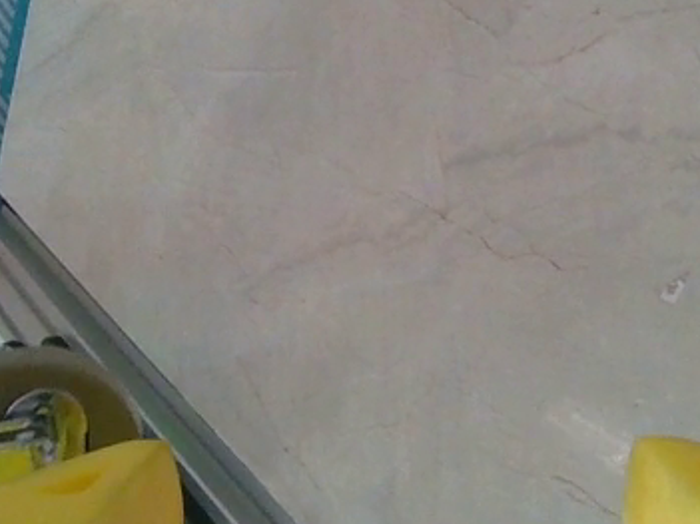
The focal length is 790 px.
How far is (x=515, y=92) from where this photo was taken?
261mm

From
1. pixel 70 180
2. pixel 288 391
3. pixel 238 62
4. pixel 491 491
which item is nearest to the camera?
pixel 491 491

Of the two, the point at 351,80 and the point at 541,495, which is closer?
the point at 541,495

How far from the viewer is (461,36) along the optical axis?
27.7 cm

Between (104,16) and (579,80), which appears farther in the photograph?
(104,16)

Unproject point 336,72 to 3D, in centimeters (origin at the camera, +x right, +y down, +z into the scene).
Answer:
(-0.6, -8.0, 32.6)

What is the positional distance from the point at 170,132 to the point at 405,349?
19.9 centimetres

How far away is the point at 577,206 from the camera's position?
0.245 metres

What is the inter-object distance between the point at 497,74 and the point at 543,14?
26 millimetres

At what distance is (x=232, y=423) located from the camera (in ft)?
1.247

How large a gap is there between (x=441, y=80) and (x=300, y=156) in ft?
0.274

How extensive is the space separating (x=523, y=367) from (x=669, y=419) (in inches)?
1.99

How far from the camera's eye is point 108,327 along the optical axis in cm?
47.1

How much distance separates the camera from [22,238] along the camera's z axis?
0.576m

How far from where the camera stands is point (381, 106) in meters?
0.307

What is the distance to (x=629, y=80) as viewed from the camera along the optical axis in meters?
0.230

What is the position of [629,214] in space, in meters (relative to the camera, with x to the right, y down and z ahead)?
(0.084, -0.014, 0.232)

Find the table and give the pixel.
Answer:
[413, 104]
